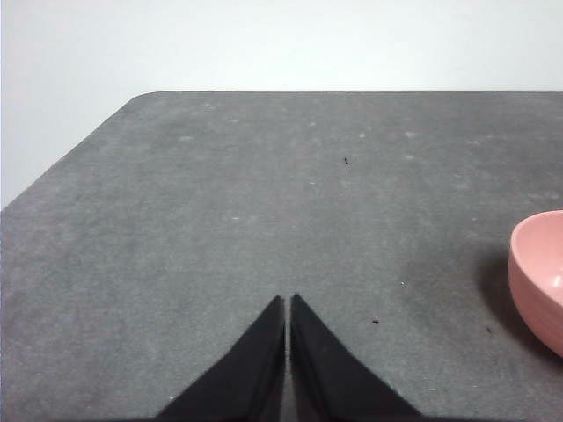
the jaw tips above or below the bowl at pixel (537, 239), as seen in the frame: below
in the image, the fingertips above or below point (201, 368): above
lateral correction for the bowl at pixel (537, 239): right
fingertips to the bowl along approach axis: 144 millimeters
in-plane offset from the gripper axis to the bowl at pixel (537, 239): 168 millimeters right and 43 millimeters down
